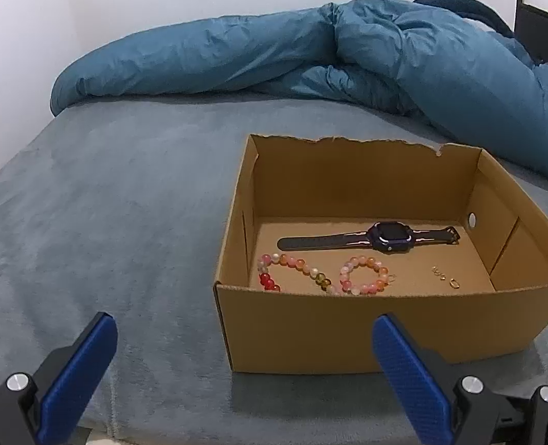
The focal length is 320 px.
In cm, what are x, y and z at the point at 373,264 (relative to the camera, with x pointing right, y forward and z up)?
(10.9, 33.2, -4.5)

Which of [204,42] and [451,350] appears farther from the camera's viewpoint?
[204,42]

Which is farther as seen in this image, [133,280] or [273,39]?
[273,39]

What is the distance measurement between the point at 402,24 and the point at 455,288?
603 millimetres

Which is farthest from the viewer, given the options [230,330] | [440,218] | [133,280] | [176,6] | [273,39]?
[176,6]

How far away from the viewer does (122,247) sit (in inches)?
13.87

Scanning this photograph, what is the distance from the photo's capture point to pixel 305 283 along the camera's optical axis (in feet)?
1.050

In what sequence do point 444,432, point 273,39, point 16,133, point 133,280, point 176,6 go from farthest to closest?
point 176,6
point 16,133
point 273,39
point 133,280
point 444,432

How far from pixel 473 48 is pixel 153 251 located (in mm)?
661

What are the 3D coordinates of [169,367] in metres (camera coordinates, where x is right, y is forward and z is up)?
(-0.089, 0.246, -0.127)

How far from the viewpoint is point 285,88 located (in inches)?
29.95

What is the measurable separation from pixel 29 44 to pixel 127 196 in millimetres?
1675

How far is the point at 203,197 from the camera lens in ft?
1.431

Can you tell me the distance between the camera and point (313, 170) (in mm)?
363

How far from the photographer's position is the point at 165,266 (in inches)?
13.16

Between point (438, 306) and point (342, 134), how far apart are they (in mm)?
488

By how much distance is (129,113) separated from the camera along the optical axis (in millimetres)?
711

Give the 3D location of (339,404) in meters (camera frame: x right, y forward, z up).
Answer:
(0.056, 0.224, -0.147)

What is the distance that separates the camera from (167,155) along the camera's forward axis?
533 millimetres

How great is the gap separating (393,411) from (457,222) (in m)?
0.281

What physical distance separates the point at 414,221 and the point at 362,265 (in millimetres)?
118

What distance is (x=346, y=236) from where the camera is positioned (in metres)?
0.367

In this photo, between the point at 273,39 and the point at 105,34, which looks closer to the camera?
the point at 273,39
